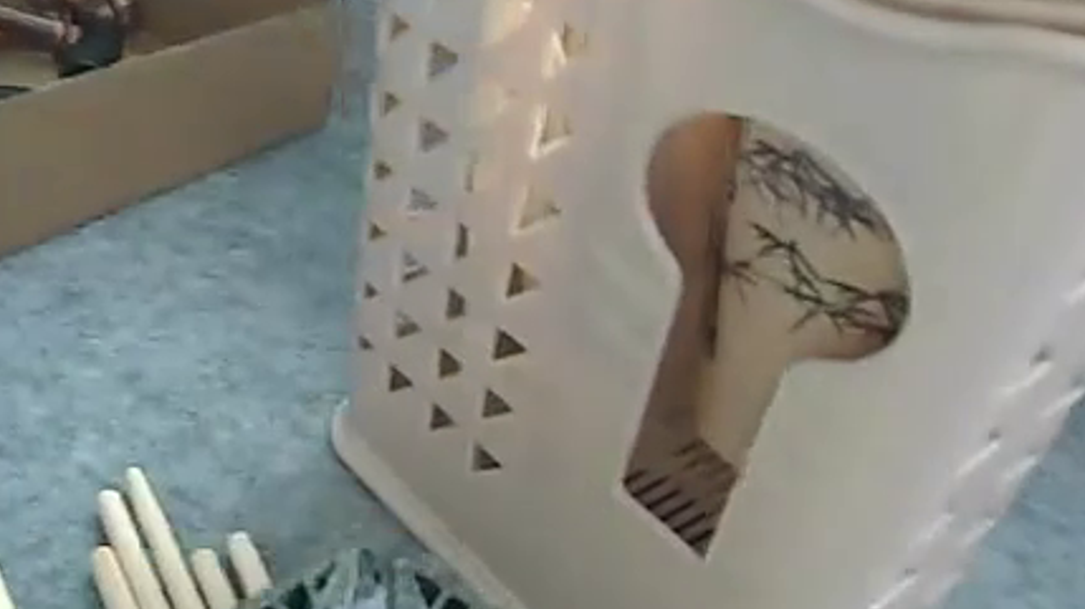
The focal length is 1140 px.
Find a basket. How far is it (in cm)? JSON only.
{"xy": [625, 266], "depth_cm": 19.1}
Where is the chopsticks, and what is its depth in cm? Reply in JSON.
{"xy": [132, 607], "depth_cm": 23.4}
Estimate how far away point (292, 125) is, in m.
0.40
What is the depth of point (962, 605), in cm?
28.0
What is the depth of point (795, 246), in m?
0.17
